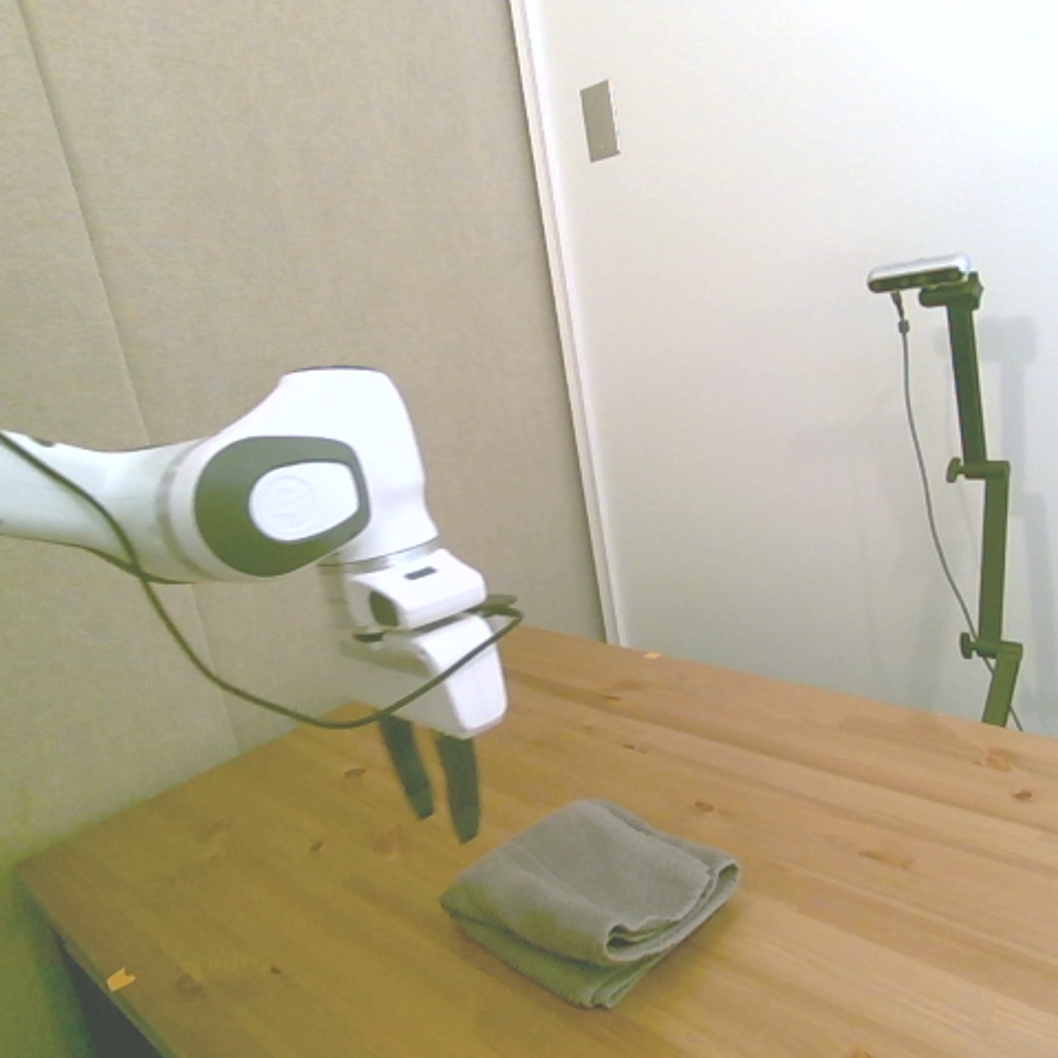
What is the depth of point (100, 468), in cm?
56.2
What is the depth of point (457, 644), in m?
0.574
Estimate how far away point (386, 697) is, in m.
0.651
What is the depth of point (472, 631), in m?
0.584
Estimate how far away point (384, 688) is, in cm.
65.0
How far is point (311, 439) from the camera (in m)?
0.548
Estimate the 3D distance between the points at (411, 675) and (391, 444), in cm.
16.2
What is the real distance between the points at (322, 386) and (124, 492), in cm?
14.3
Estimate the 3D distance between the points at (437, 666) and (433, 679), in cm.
2.6
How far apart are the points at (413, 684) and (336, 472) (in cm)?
16.1
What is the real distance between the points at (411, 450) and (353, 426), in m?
0.046
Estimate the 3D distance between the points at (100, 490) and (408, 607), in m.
0.211
